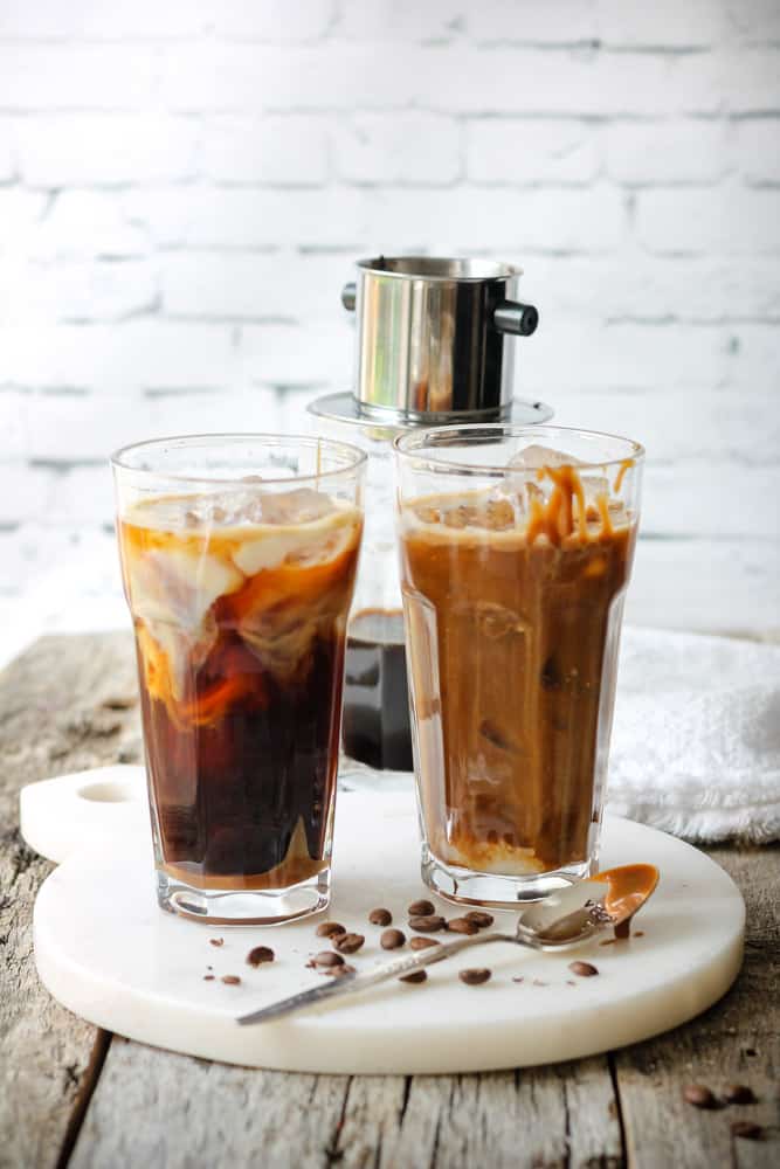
Operator: How far off is the metal spoon seen at 531,931 from the stainless steel coffee filter seen at 435,338?
1) 123 mm 2) 253 mm 3) 60 mm 4) 29 mm
Robot: 2)
Operator: Can you estimate how far the spot at pixel 399,816 is from the iced coffee glass seen at 239,659?
1) 133 mm 2) 74 mm 3) 42 mm 4) 239 mm
Robot: 1)
Operator: Depth to the metal spoon seen at 531,931, please.
1) 326 mm 2) 676 mm 3) 470 mm
Robot: 2)
Operator: Report the depth value at the iced coffee glass seen at 239,659.
1) 410 mm 2) 675 mm
Robot: 2)
Operator: How far from the camera would you say the round marble serving board seen at 390,1018 is?
1) 4708 mm 2) 2405 mm 3) 628 mm 4) 1229 mm
Robot: 3)
